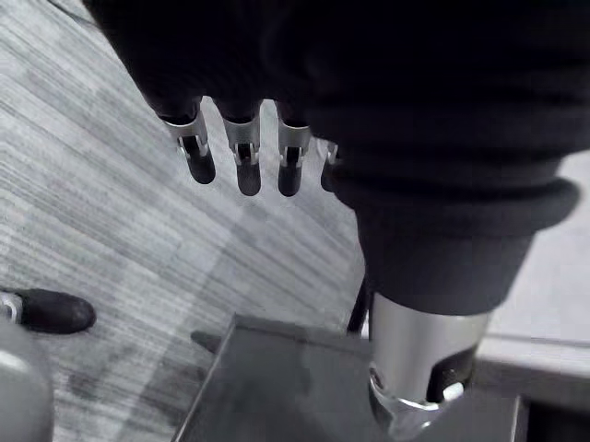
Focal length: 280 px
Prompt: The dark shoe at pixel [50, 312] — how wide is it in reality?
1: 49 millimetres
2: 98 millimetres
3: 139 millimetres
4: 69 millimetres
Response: 4

